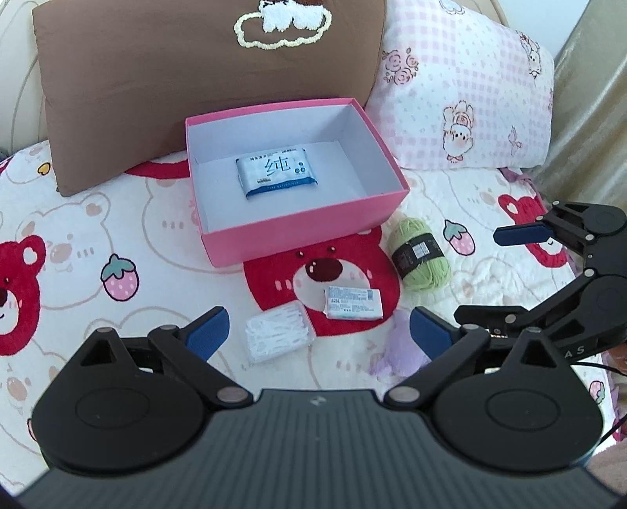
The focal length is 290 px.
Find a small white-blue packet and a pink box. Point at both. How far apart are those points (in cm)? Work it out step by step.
Small white-blue packet: at (281, 168), depth ~ 46.5 cm
Pink box: at (362, 186), depth ~ 51.0 cm
Gap in the image plane ~ 14.0 cm
Depth gap = 51.0 - 46.5 = 4.5 cm
Distance = sqrt(gap in the image plane**2 + depth gap**2) = sqrt(14.0**2 + 4.5**2) = 14.7 cm
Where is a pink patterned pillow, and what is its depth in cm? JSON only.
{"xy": [462, 94], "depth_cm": 50.2}
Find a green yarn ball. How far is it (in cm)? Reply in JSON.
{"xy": [432, 274], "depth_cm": 38.5}
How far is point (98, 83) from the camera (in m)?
0.304
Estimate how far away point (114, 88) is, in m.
0.320
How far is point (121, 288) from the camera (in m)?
0.349
